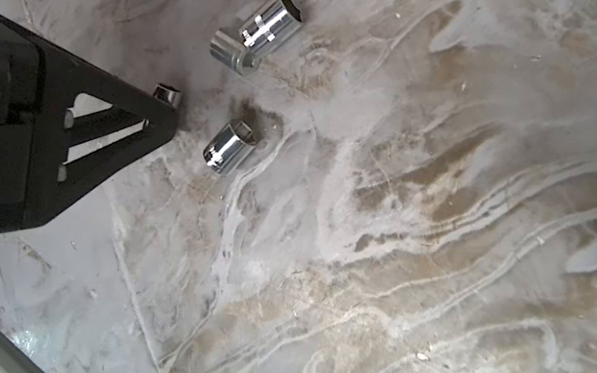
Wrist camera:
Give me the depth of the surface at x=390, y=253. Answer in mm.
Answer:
About 207 millimeters from the camera.
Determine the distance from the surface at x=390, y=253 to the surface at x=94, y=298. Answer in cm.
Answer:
About 19 centimeters.
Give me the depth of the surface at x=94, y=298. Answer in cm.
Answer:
It's roughly 31 centimeters from the lens.
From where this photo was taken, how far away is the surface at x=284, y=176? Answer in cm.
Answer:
23 centimeters.
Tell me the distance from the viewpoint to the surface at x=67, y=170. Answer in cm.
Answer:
Roughly 21 centimeters.
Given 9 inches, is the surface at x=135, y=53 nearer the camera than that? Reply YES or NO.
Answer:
NO.
